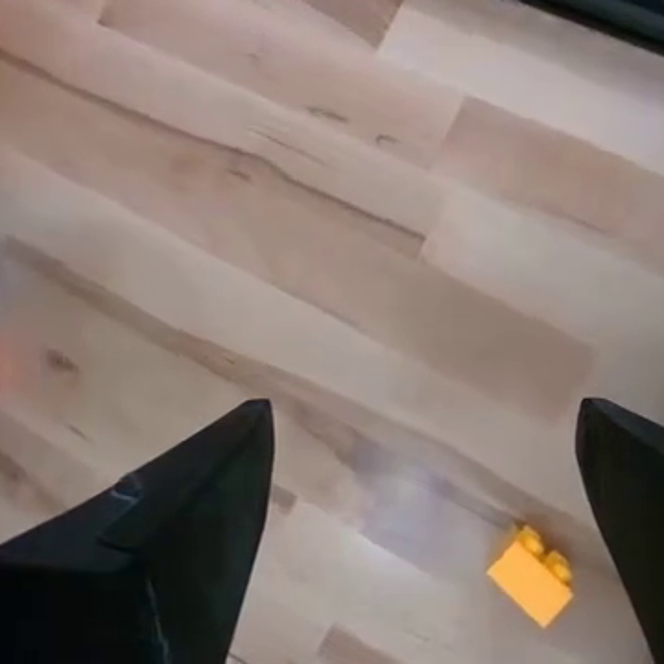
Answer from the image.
**Does the yellow block at 530,572 fall inside the right half of the frame?**
yes

**Would shifting the gripper to the left, as the camera sees it, shrink its sideways misalignment with the yellow block at 530,572?**
no

